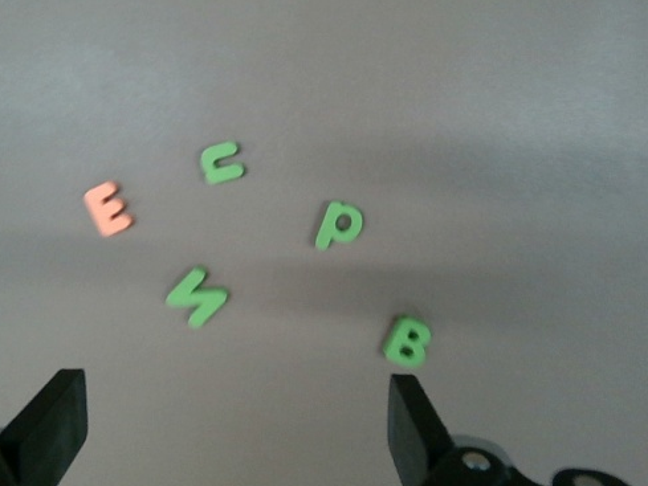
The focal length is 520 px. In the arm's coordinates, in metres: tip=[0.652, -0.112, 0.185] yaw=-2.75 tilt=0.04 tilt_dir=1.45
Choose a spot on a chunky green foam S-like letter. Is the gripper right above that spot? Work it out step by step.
Chunky green foam S-like letter: at (188, 294)
Where the gripper would land: (260, 265)
Offset right in the picture ≈ -0.048 m
Offset up in the picture ≈ -0.018 m
Picture right, in the arm's axes = (cos(yaw), sin(yaw)) = (cos(-2.75), sin(-2.75)) = (-0.924, -0.382)
Picture up, in the arm's axes = (-sin(yaw), cos(yaw)) = (0.382, -0.924)
Move = offset right · picture right + offset up · picture up = -0.048 · (-0.924, -0.382) + (-0.018) · (0.382, -0.924) = (0.037, 0.035) m
Target = tip + move = (0.652, -0.112) + (0.037, 0.035) = (0.689, -0.077) m
Length of the move = √(0.037² + 0.035²) = 0.051 m
Lined up (within 0.02 m)? 0.051 ≥ 0.02, so no
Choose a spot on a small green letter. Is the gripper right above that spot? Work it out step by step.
Small green letter: at (338, 211)
Where the gripper would land: (260, 265)
Offset right in the picture ≈ 0.051 m
Offset up in the picture ≈ 0.036 m
Picture right, in the arm's axes = (cos(yaw), sin(yaw)) = (cos(-2.75), sin(-2.75)) = (-0.924, -0.382)
Picture up, in the arm's axes = (-sin(yaw), cos(yaw)) = (0.382, -0.924)
Move = offset right · picture right + offset up · picture up = 0.051 · (-0.924, -0.382) + 0.036 · (0.382, -0.924) = (-0.033, -0.053) m
Target = tip + move = (0.652, -0.112) + (-0.033, -0.053) = (0.619, -0.165) m
Length of the move = √((-0.033)² + (-0.053)²) = 0.062 m
Lined up (within 0.02 m)? 0.062 ≥ 0.02, so no
